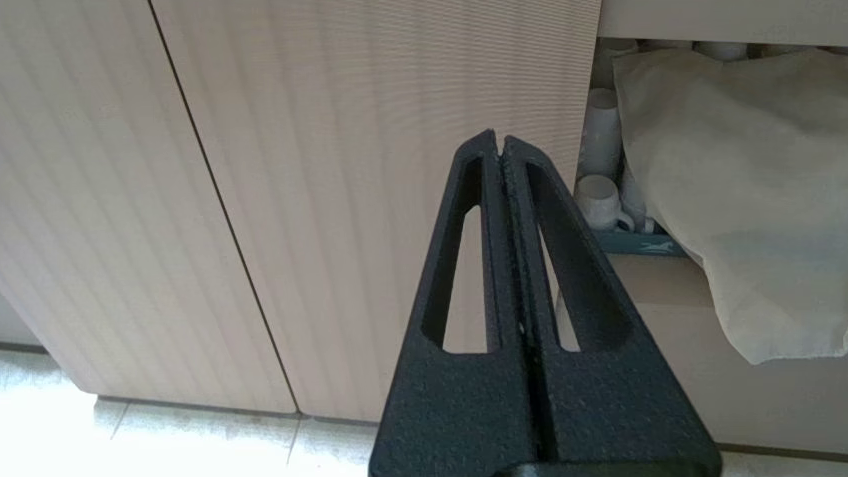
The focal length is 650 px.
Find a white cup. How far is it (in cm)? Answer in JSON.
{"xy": [596, 189], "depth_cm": 87.8}
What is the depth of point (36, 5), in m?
0.62
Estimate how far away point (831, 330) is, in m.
0.82
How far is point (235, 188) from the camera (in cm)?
75.5
